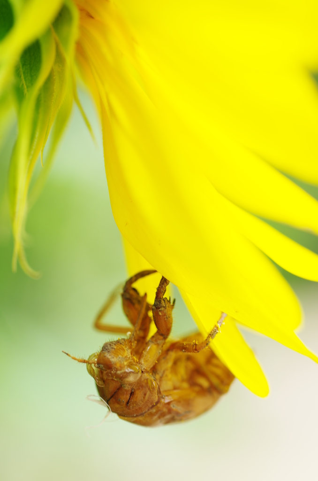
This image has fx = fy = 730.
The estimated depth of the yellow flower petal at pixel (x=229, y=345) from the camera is 0.128 m.
